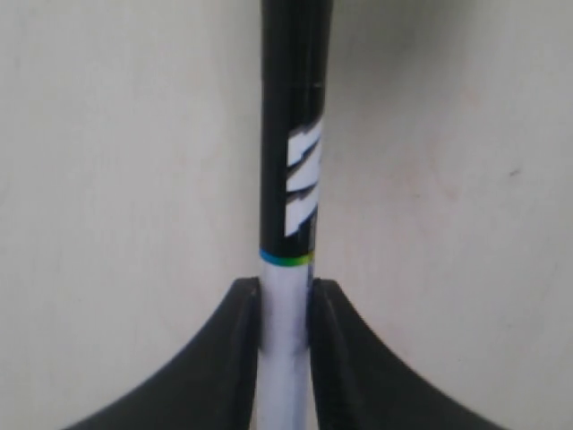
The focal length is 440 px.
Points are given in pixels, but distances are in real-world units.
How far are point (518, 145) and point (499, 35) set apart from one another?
0.03m

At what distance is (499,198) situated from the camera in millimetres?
143

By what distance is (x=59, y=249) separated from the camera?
0.551 feet

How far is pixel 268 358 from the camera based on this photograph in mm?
111

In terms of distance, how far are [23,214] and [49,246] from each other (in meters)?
0.01

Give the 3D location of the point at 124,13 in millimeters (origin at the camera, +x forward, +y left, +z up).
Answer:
(135, 48, 55)

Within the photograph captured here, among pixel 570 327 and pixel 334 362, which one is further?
pixel 570 327

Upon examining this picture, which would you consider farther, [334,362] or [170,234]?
[170,234]

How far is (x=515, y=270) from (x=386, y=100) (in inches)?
2.89

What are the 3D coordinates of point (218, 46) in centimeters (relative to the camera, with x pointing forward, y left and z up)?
(13.5, 2.0, 4.5)

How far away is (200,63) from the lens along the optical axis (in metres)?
0.14

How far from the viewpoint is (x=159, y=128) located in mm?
146

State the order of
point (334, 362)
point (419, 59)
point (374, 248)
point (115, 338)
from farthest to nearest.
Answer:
point (115, 338) > point (374, 248) > point (419, 59) > point (334, 362)

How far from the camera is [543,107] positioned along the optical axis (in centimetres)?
13.2

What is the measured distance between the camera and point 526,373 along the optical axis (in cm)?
16.6

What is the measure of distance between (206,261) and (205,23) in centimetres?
8.1

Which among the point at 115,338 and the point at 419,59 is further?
the point at 115,338

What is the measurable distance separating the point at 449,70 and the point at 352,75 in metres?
0.03

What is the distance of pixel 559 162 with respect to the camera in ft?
0.45

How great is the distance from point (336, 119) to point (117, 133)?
7.3 centimetres

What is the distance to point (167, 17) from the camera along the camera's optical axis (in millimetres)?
134

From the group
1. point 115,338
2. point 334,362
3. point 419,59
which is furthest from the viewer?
point 115,338

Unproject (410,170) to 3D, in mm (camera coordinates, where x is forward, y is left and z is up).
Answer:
(142, -41, 8)
